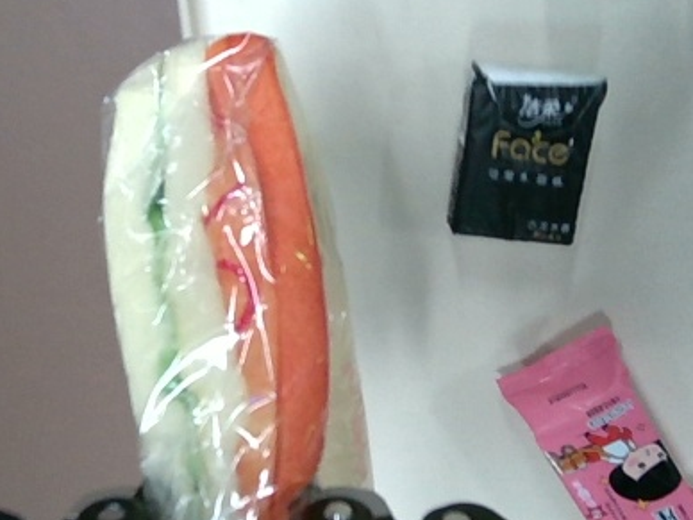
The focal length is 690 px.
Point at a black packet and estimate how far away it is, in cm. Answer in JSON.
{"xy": [531, 118], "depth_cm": 28.2}
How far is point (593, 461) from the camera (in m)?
0.311
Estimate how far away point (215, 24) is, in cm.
31.1
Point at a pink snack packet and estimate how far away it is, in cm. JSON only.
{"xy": [583, 408], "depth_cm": 30.7}
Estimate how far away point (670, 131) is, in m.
0.304
